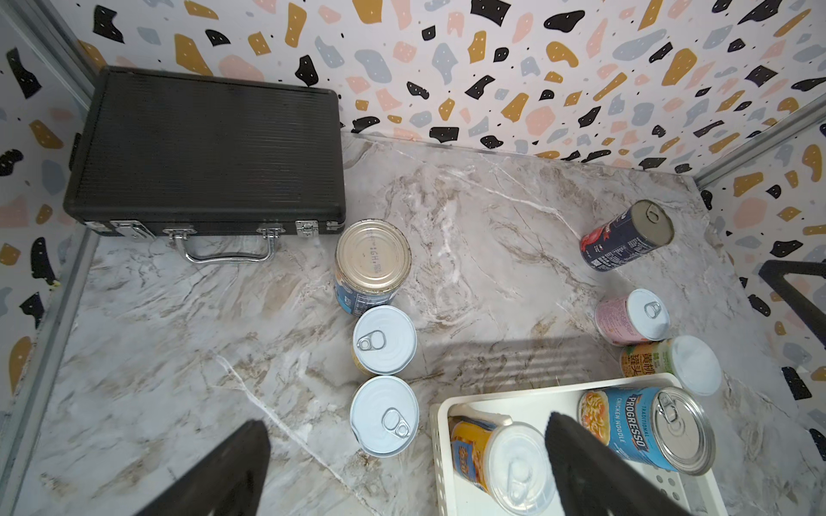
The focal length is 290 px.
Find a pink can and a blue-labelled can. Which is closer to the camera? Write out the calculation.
Pink can: at (632, 319), depth ≈ 42.7 cm
Blue-labelled can: at (652, 423), depth ≈ 32.0 cm
Depths: 32.0 < 42.7
Closer: blue-labelled can
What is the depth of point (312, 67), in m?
0.420
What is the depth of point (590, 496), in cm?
7.5
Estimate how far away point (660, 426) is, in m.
0.325
